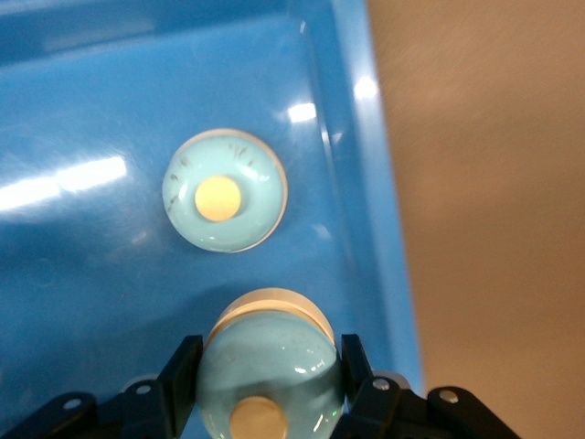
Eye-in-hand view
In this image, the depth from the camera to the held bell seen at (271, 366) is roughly 123 mm.
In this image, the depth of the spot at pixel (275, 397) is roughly 120 mm.
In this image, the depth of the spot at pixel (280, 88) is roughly 192 mm.
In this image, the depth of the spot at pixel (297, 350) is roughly 127 mm.
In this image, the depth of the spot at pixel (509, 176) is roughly 211 mm.
